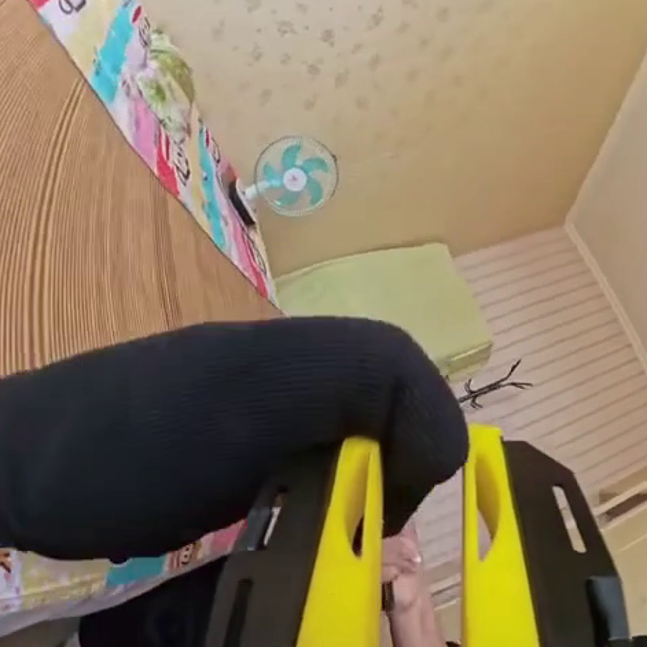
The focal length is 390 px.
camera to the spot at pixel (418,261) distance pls 2.77 meters
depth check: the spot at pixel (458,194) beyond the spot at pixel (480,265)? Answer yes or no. no
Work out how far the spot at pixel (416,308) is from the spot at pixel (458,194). 0.84 meters
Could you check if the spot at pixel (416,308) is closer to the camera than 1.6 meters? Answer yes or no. no
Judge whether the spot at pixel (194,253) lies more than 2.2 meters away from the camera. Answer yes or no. no
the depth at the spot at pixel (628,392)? 2.44 meters
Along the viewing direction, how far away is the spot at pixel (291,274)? 2.76 meters
